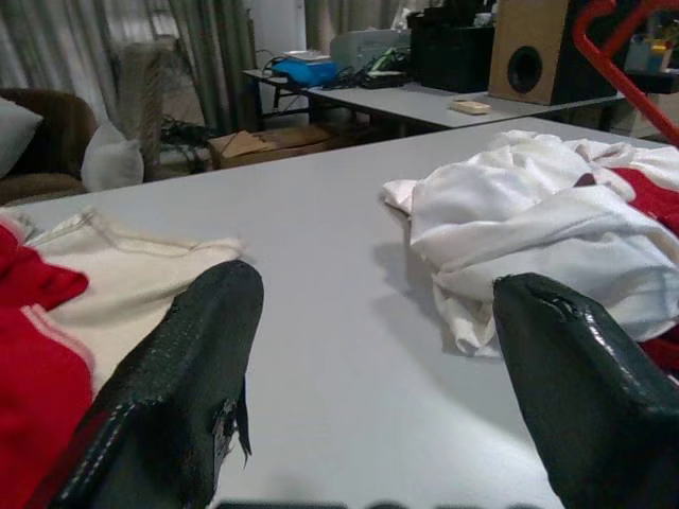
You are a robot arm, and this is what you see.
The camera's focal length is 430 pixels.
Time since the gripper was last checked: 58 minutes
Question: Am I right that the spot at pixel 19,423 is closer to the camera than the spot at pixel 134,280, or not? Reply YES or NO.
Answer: YES

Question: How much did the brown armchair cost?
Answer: Can't tell from the photo.

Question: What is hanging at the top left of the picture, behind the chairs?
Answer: It is a set of curtains.

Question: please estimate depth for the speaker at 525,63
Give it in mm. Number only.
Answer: 1072

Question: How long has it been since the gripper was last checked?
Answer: It has been 58 minutes since the gripper was last checked.

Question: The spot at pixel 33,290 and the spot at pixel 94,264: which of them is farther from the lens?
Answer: spot at pixel 94,264

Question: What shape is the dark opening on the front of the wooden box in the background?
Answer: The dark opening is round.

